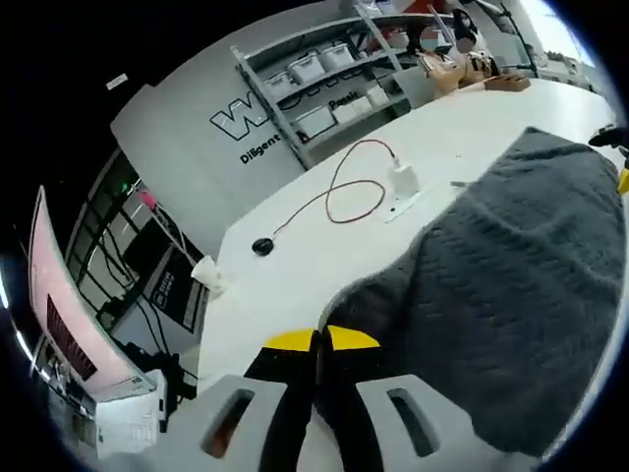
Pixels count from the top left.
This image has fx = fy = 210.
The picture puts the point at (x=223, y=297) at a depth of 454mm.
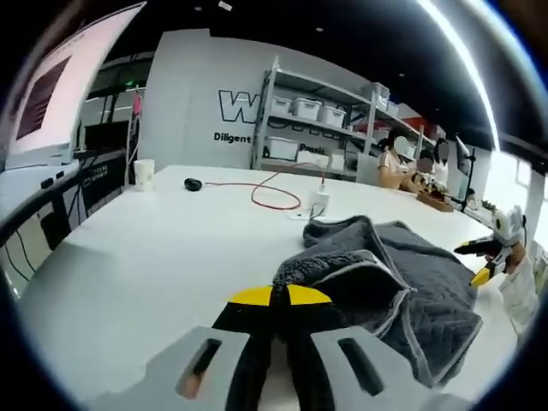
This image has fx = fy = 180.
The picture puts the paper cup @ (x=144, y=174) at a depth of 386mm.
